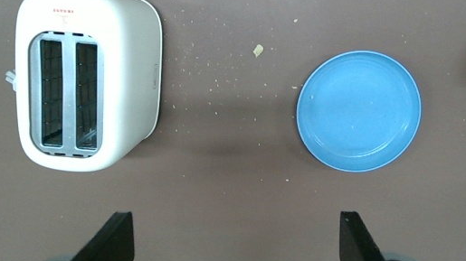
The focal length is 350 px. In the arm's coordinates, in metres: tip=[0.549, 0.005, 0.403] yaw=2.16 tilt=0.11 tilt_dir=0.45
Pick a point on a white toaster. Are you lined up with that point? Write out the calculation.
White toaster: pixel (87, 85)
Spot straight below the gripper: (257, 77)
Error right in the image: about -0.208 m
Error up in the image: about 0.015 m, after correcting for the viewing angle (in raw pixels, the point is below the landing spot)
Image right, in the arm's axes = (cos(yaw), sin(yaw)) = (cos(2.16), sin(2.16)) = (-0.556, 0.831)
Image up, in the arm's axes = (-sin(yaw), cos(yaw)) = (-0.831, -0.556)
Move = error right * image right + error up * image up = -0.208 * (-0.556, 0.831) + 0.015 * (-0.831, -0.556) = (0.103, -0.181) m
Goal = tip + move = (0.549, 0.005) + (0.103, -0.181) = (0.652, -0.176) m
Distance to move = sqrt(0.103^2 + (-0.181)^2) = 0.208 m
Lined up (within 0.02 m)? 0.208 >= 0.02, so no
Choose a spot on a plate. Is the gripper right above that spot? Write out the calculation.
Plate: pixel (358, 103)
Spot straight below the gripper: (257, 77)
Error right in the image: about 0.164 m
Error up in the image: about -0.045 m
Image right, in the arm's axes = (cos(yaw), sin(yaw)) = (cos(2.16), sin(2.16)) = (-0.556, 0.831)
Image up, in the arm's axes = (-sin(yaw), cos(yaw)) = (-0.831, -0.556)
Move = error right * image right + error up * image up = 0.164 * (-0.556, 0.831) + (-0.045) * (-0.831, -0.556) = (-0.054, 0.161) m
Goal = tip + move = (0.549, 0.005) + (-0.054, 0.161) = (0.495, 0.166) m
Distance to move = sqrt((-0.054)^2 + 0.161^2) = 0.170 m
Lined up (within 0.02 m)? 0.170 >= 0.02, so no
